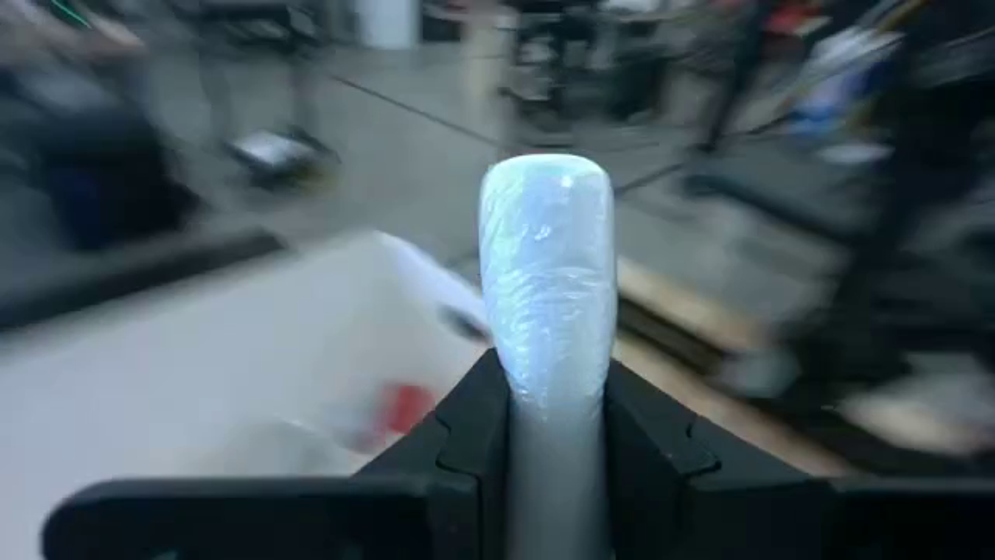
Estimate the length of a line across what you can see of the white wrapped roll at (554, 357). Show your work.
Physical size ≈ 2.0 cm
Opposite edges: (500, 359), (610, 355)
Size in pixels = sqrt((610 - 500)^2 + (359 - 355)^2) = 110 px
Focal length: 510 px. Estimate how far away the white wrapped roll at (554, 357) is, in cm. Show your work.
Depth = focal length * physical size / size in pixels = 510 * 2.0 / 110 = 9.3 cm
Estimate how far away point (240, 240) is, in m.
2.338
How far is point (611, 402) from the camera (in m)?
0.085
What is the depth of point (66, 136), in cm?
197.5
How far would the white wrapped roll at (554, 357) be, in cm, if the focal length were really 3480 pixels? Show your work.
Depth = focal length * physical size / size in pixels = 3480 * 2.0 / 110 = 63.3 cm
